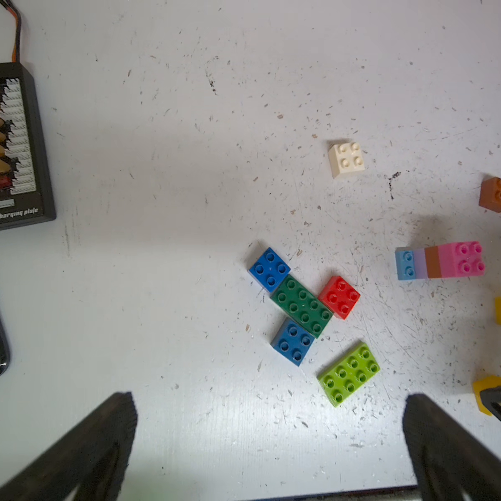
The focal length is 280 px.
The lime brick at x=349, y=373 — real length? about 2.5 in
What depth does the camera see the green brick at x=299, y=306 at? about 11.5 in
